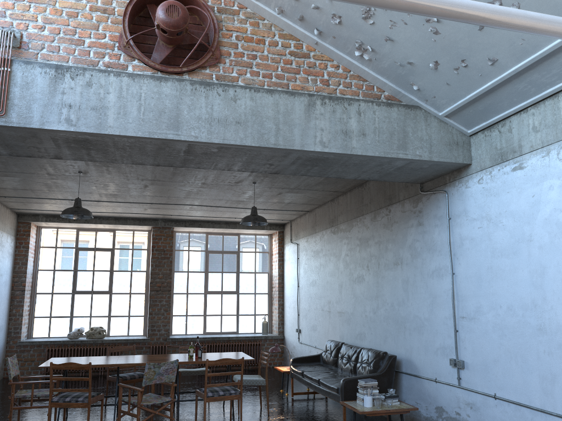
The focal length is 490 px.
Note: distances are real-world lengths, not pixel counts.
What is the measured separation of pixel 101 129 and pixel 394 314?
5.05m

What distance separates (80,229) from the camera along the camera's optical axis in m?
13.1

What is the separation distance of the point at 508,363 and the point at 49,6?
6.00m

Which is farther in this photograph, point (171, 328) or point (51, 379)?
point (171, 328)

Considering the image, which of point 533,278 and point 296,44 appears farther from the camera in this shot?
point 296,44

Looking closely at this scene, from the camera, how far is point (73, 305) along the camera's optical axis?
12743 millimetres

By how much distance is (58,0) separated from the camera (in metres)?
4.96

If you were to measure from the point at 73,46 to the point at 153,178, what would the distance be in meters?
3.73

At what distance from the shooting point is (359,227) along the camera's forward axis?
29.1ft

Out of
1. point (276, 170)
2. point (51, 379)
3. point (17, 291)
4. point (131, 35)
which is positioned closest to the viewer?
point (131, 35)

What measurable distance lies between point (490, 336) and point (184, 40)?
4709 millimetres

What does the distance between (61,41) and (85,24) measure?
0.30m

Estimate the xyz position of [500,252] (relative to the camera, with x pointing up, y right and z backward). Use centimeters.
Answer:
(-46, 239, -532)

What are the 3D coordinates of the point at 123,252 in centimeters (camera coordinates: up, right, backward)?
(-115, -432, -1331)

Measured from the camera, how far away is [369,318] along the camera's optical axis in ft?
27.3

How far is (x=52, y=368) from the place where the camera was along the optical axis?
656cm

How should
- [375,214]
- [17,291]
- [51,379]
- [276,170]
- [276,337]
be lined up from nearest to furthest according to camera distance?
[276,170] → [51,379] → [375,214] → [17,291] → [276,337]

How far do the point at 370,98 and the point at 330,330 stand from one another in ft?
18.7

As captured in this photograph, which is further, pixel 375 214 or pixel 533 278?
pixel 375 214

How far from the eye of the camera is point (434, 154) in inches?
225

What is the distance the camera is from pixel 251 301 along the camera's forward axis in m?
14.0

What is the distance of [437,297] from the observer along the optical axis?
6.42 metres

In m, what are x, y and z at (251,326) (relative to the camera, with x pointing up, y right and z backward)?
(-3.33, -0.84, -13.89)
